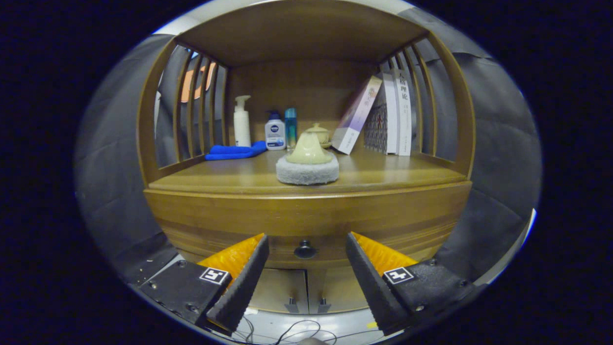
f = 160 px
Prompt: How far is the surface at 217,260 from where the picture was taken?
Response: 8.2 cm or so.

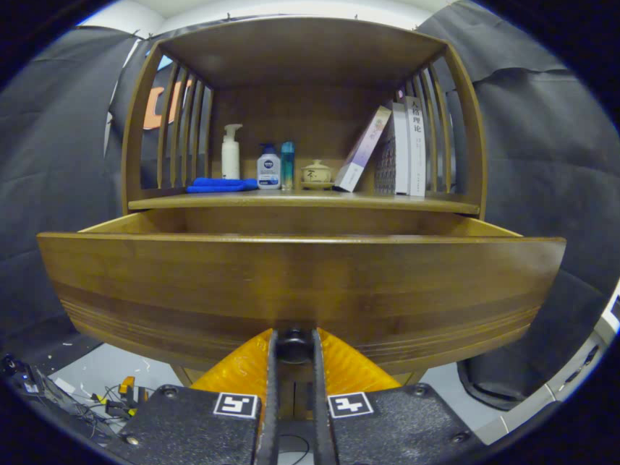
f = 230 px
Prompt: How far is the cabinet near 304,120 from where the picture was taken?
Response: 56.7 cm or so.

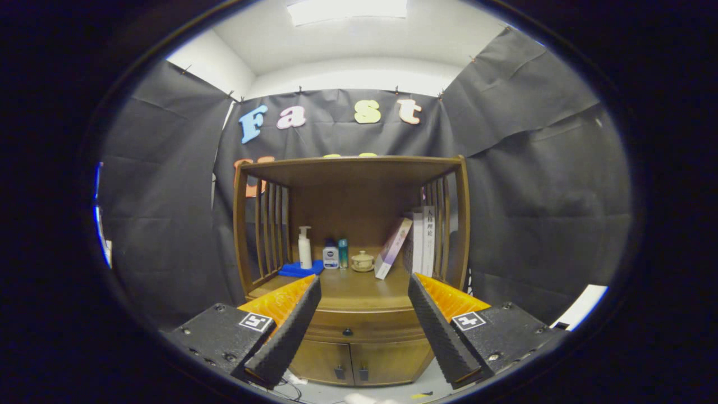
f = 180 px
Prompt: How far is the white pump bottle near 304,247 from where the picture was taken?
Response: 61.4 cm or so.

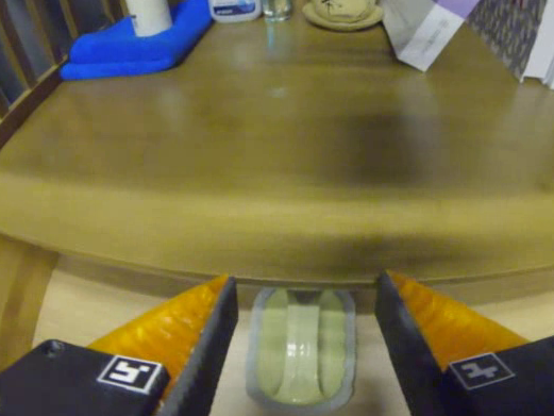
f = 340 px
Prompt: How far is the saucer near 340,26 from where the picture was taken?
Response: 28.6 cm or so.

